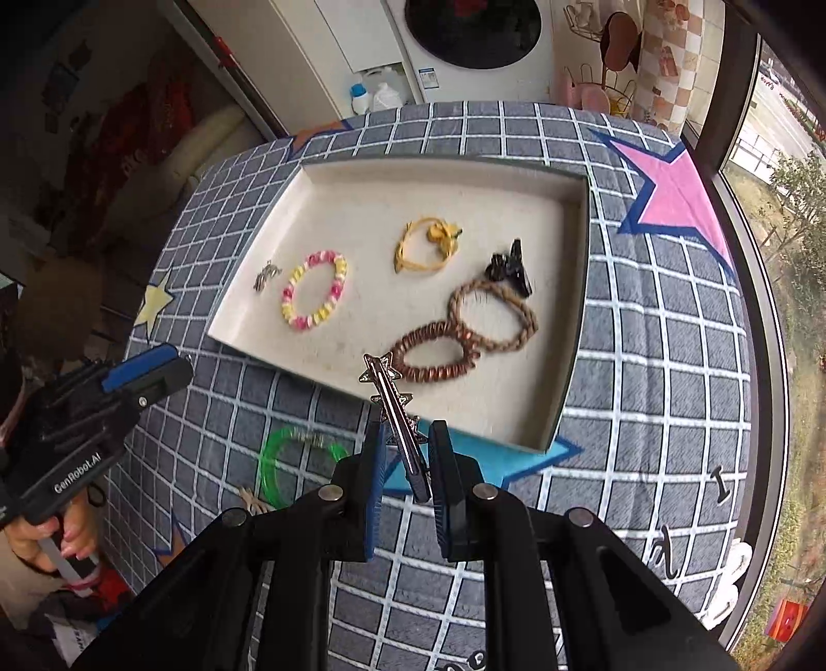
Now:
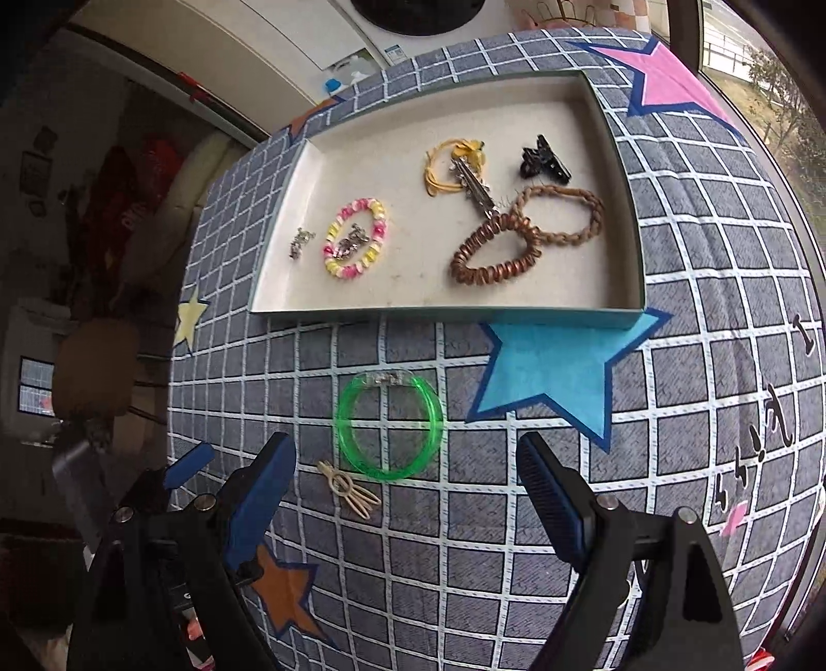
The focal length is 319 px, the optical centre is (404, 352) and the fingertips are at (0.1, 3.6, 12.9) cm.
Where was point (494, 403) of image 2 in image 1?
[397, 485]
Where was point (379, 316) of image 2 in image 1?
[313, 380]
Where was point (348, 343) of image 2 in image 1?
[286, 391]
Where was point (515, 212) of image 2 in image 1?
[461, 324]
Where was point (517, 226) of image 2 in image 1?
[459, 336]
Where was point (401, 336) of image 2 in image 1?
[332, 401]
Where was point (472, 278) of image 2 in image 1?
[404, 372]
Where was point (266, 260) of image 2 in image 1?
[233, 279]
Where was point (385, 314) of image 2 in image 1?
[318, 382]
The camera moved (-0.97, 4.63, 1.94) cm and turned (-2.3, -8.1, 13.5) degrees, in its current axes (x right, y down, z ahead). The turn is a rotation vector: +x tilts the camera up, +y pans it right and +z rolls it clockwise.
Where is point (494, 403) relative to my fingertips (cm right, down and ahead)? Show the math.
In image 1: (397, 485)
Lens distortion: too large to triangulate
Depth by eye ≈ 18.2 cm
Right of the camera ≈ 5.3 cm
Down from the camera ≈ 3.0 cm
From the fingertips = (right, down, depth) − fingertips = (5.3, 3.0, 18.2) − (0.1, 3.6, 12.9) = (5.2, -0.6, 5.3) cm
Would the fingertips close on that exact spot? no
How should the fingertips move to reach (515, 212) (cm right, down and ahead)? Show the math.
In image 1: (461, 324)
Lens distortion: too large to triangulate
Depth by eye ≈ 18.3 cm
Right of the camera ≈ 7.2 cm
Down from the camera ≈ -9.1 cm
From the fingertips = (right, down, depth) − fingertips = (7.2, -9.1, 18.3) − (0.1, 3.6, 12.9) = (7.1, -12.7, 5.4) cm
Would the fingertips close on that exact spot? no
